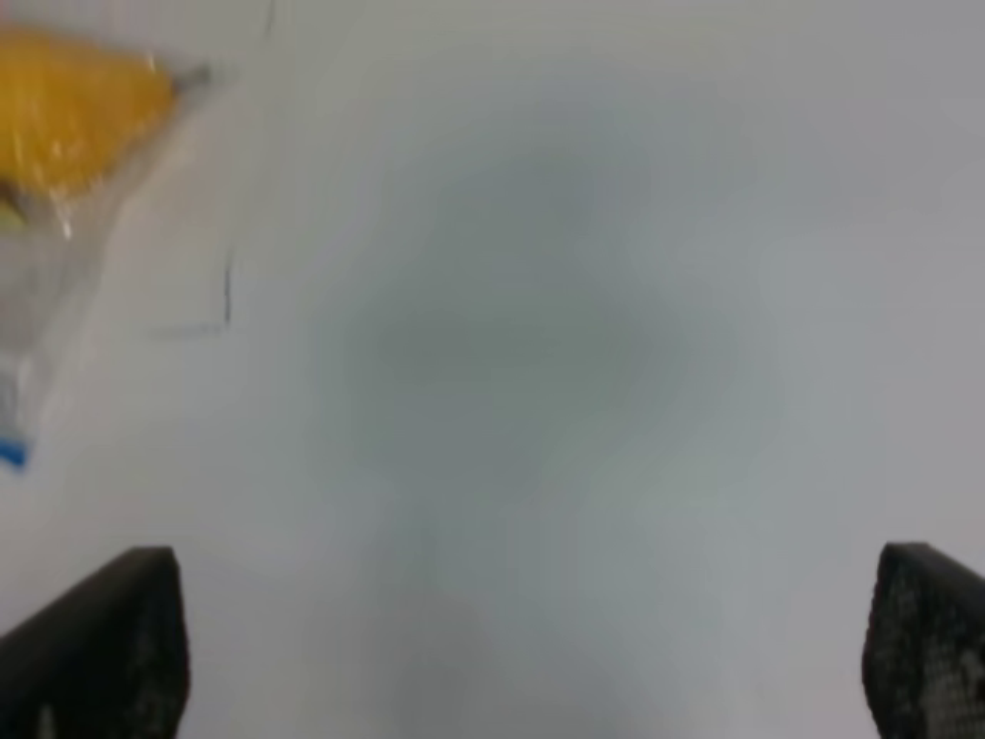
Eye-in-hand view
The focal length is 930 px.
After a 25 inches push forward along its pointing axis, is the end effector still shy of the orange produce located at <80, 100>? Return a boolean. false
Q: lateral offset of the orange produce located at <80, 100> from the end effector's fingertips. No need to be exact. left: 20 centimetres
